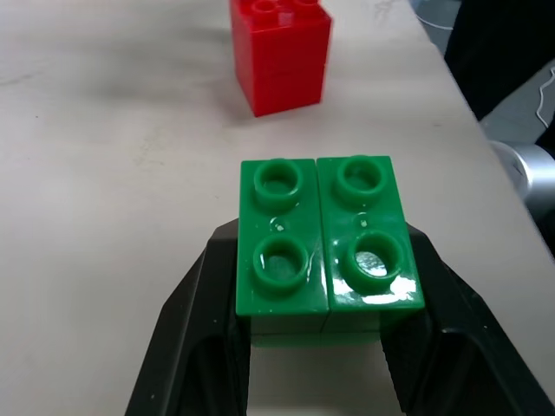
How far is the green cube at pixel (x=325, y=237) from where the picture was taken in cm? Leave out the unit.
6.8
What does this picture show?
It shows a black gripper holding green toy bricks over a light-coloured table, with red bricks standing behind them.
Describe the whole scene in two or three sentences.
A black two-fingered gripper holds green toy building bricks with round hollow studs above a pale tabletop. A stack of red bricks stands on the table further back. Past the table's edge on the right are dark shapes, a silvery rounded object and a pale cable.
Of the two, pixel (x=389, y=299) and pixel (x=318, y=128), which one is farther back?
pixel (x=318, y=128)
Tell me how far into the scene pixel (x=417, y=295) sits, measured from the camera. (in cm) Leave out the unit.
6.3
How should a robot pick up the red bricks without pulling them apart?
Grip them gently by their flat opposite sides and lift straight up, keeping the stack level.
